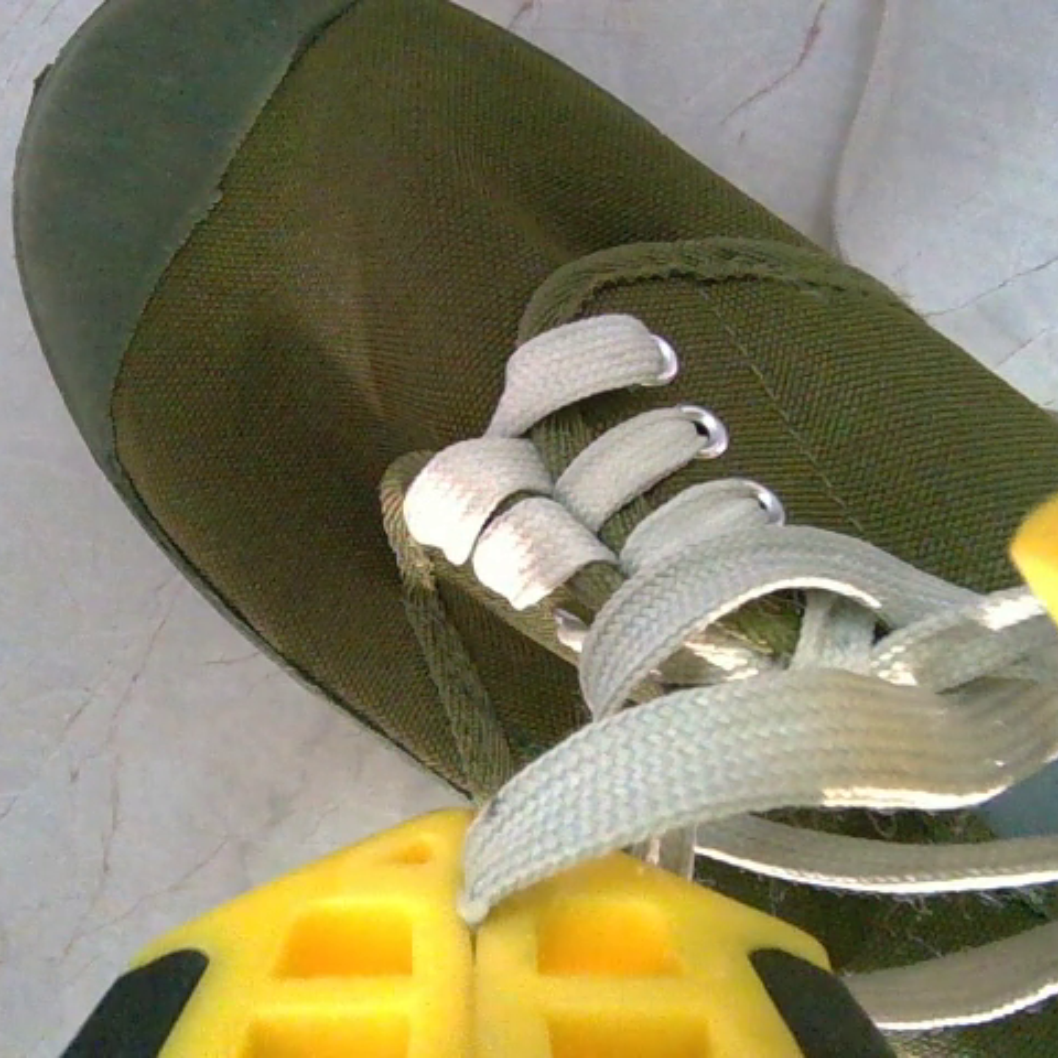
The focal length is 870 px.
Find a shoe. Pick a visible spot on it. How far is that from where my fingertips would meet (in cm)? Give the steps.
Where the fingertips would meet: at (477, 859), depth ~ 9.3 cm
Shoe: at (338, 241), depth ~ 12.6 cm
Forward = object depth - fingertip depth = 12.6 - 9.3 = 3.3 cm
Right of the fingertips ~ -2.0 cm
Down from the fingertips ~ -7.8 cm
Total distance = sqrt(forward**2 + right**2 + down**2) = sqrt(3.3**2 + (-2.0)**2 + (-7.8)**2) = 8.7 cm
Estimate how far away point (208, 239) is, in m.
0.132
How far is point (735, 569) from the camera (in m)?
0.079
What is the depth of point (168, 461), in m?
0.133
